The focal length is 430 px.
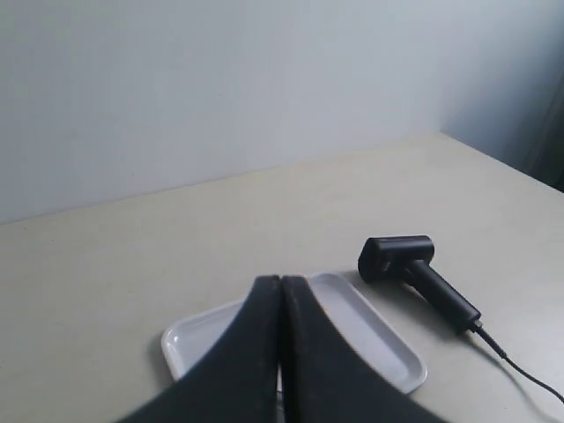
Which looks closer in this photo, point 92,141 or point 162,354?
point 162,354

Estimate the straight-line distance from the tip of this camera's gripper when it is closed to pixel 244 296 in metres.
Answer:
0.47

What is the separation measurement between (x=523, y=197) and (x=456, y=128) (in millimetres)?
353

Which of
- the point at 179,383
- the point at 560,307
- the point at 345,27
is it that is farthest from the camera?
the point at 345,27

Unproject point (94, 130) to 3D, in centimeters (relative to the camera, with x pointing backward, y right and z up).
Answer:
(-65.8, -28.0, 9.2)

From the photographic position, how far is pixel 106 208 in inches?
28.23

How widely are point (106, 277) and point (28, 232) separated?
16.5 centimetres

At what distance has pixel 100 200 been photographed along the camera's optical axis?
72.1cm

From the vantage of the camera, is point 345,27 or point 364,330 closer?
point 364,330

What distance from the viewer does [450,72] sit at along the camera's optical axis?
1.03 metres

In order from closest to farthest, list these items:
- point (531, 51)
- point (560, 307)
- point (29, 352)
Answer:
point (29, 352)
point (560, 307)
point (531, 51)

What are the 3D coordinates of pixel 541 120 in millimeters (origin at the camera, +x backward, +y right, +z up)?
(-1388, 827, 227)

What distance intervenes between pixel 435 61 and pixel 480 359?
688 mm

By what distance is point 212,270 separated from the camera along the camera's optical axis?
0.61 meters

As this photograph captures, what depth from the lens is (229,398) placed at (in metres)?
0.06

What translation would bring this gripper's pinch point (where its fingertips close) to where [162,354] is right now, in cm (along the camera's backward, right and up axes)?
(-36.8, -13.3, -15.0)

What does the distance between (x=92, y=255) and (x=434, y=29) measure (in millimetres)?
796

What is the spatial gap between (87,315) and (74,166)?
0.817ft

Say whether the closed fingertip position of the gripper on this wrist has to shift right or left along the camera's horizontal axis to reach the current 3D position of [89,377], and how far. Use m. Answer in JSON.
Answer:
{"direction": "left", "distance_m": 0.201}

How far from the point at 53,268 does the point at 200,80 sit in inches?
13.92

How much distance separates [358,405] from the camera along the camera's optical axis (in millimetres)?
62

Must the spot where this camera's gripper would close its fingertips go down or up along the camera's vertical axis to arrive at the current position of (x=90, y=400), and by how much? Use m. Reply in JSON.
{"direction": "down", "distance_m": 0.175}

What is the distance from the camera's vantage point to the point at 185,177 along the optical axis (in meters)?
0.79

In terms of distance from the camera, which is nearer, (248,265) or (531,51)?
(248,265)

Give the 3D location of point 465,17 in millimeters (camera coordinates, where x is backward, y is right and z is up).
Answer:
(-959, 406, 383)

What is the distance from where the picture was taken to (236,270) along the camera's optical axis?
0.61 m

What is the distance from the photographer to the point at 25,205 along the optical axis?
661mm
